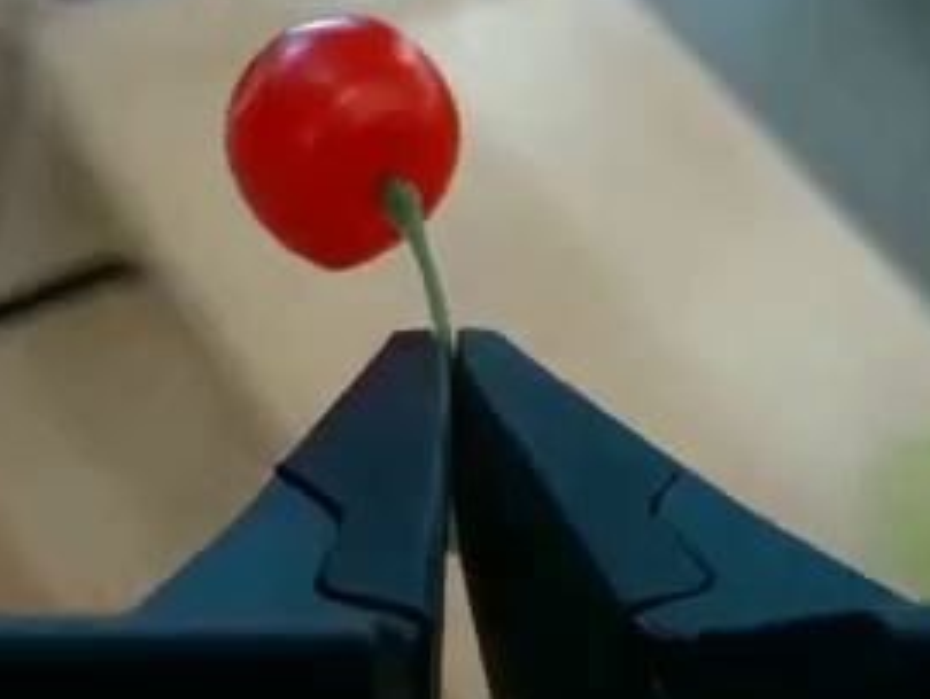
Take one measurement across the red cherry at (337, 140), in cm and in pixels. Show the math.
Real size ~ 2.3 cm
Edges: (260, 217), (421, 57)
Apparent size = sqrt((421 - 260)**2 + (217 - 57)**2) = 227 px
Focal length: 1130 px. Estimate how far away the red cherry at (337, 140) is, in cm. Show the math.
Depth = focal length * real size / apparent size = 1130 * 2.3 / 227 = 11.4 cm
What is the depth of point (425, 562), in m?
0.064
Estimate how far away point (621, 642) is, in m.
0.058
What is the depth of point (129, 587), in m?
0.347
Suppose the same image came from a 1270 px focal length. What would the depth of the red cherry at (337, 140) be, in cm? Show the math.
Depth = focal length * real size / apparent size = 1270 * 2.3 / 227 = 12.9 cm
